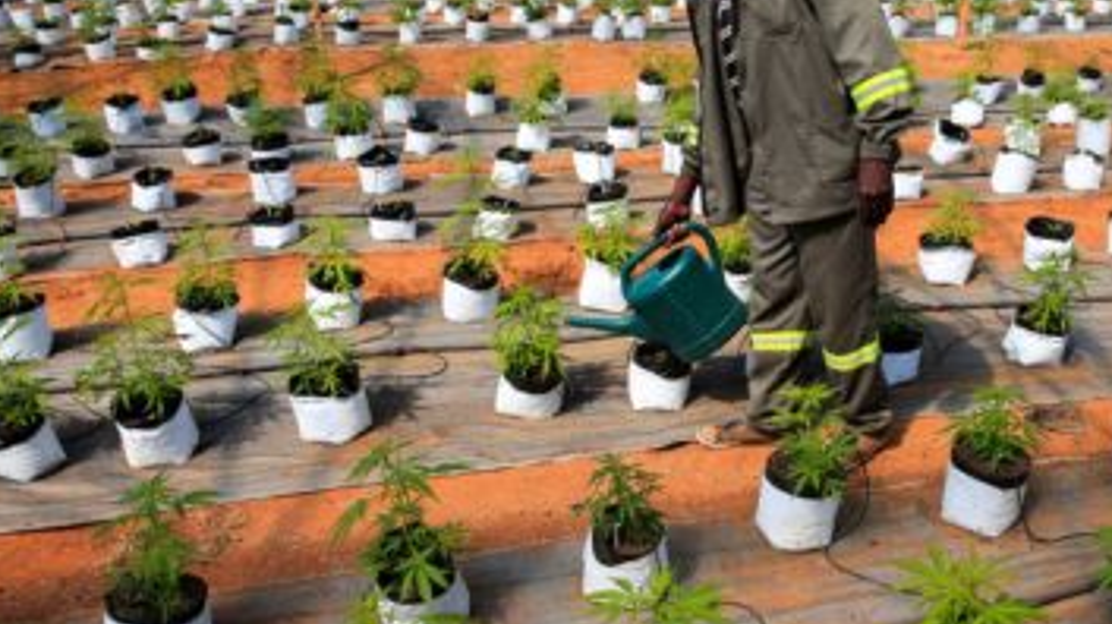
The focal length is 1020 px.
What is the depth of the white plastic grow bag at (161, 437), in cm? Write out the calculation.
Endpoints: (122, 453), (197, 425)
True size: about 26.6 cm
Size in the image = sqrt((197 - 122)^2 + (453 - 425)^2) = 80 px
Distance from the camera = focal length * true size / size in the image = 1020 * 26.6 / 80 = 339.1 cm
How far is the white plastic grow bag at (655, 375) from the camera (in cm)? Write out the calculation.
Endpoints: (659, 345), (659, 411)
True size: about 24.4 cm
Size in the image = 411 - 345 = 66 px
Distance from the camera = focal length * true size / size in the image = 1020 * 24.4 / 66 = 377.1 cm
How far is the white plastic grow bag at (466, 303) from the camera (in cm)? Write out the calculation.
Endpoints: (439, 299), (498, 299)
True size: about 25.3 cm
Size in the image = 498 - 439 = 59 px
Distance from the camera = focal length * true size / size in the image = 1020 * 25.3 / 59 = 437.4 cm
